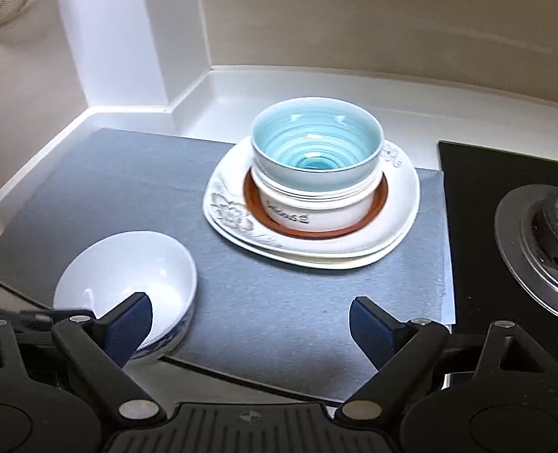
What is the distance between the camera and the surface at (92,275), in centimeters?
29 centimetres or so.

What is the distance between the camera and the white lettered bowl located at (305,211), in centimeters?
32 centimetres or so.

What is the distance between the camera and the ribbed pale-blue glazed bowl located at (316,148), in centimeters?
37 centimetres or so.

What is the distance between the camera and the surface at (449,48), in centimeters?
46 centimetres or so.

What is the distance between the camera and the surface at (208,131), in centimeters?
53 centimetres or so.

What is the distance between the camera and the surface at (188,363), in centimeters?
28 centimetres or so.

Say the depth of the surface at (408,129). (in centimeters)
It's roughly 50 centimetres from the lens.

